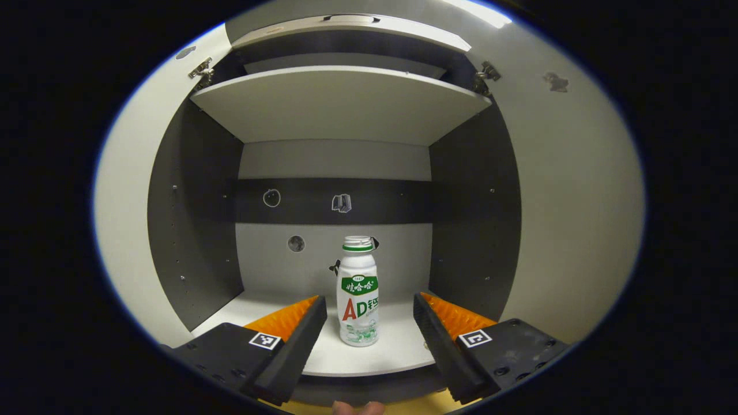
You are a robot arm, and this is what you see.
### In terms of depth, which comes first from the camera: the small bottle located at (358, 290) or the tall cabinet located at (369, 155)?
The small bottle.

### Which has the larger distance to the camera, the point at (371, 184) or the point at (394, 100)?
The point at (371, 184).

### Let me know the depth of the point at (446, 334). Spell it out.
Eight centimetres.

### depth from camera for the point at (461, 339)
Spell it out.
Six centimetres.

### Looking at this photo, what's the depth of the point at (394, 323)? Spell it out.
Thirty centimetres.

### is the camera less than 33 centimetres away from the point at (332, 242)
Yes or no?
No.

